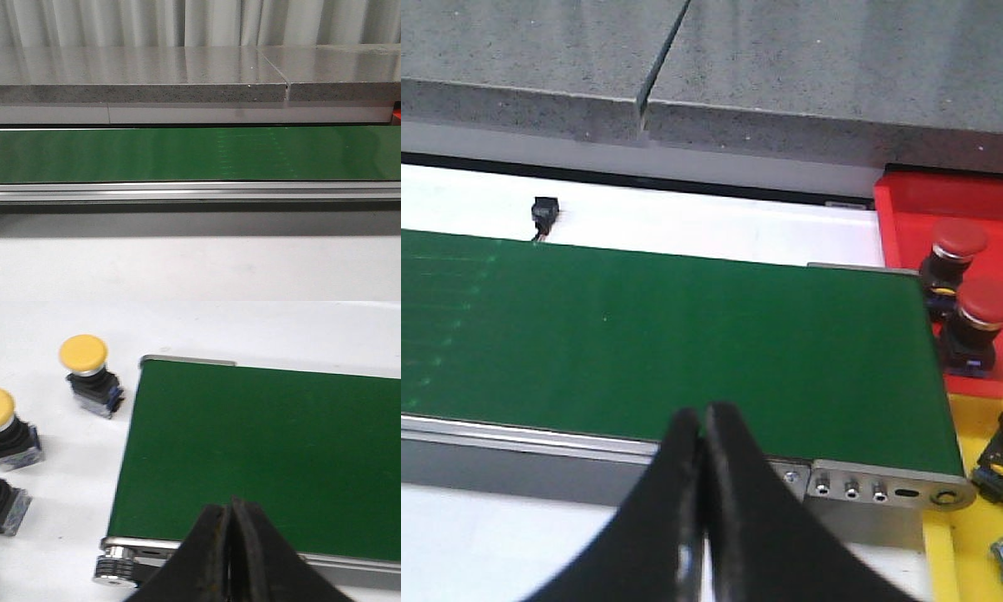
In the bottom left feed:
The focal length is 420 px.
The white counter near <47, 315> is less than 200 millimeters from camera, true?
no

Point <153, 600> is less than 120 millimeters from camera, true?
yes

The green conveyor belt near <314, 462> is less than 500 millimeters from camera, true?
yes

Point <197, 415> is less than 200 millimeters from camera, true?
no

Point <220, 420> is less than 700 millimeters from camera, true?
yes

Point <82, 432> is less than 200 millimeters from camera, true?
no

